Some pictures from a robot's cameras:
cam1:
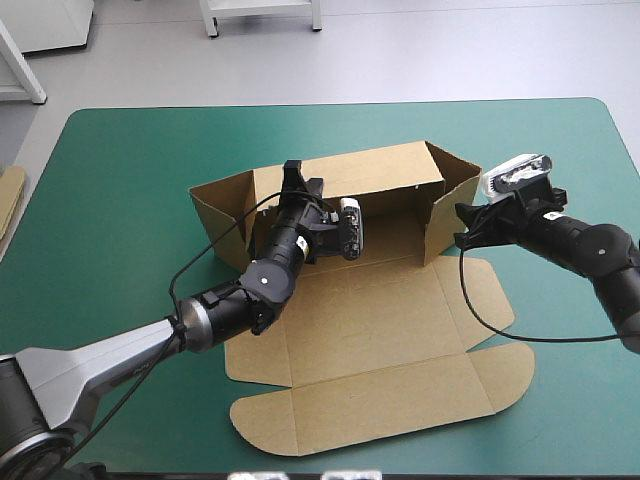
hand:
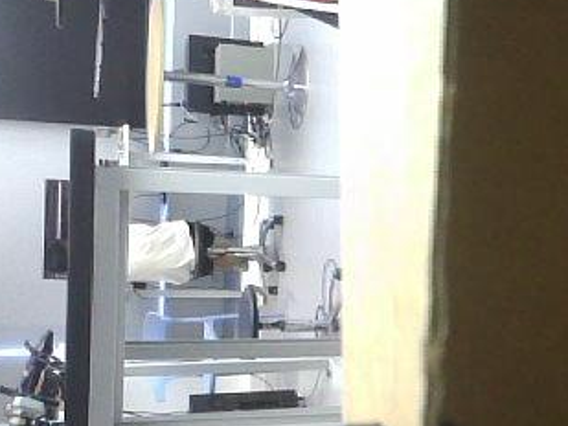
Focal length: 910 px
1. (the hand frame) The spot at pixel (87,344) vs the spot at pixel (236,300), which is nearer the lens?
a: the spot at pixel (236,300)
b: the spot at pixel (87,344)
b
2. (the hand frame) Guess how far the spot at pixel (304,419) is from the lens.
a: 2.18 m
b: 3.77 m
a
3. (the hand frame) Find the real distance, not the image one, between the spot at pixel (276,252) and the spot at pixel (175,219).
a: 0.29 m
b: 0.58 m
b
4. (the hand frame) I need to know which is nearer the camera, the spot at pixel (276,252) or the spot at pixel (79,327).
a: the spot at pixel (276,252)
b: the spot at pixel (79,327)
b
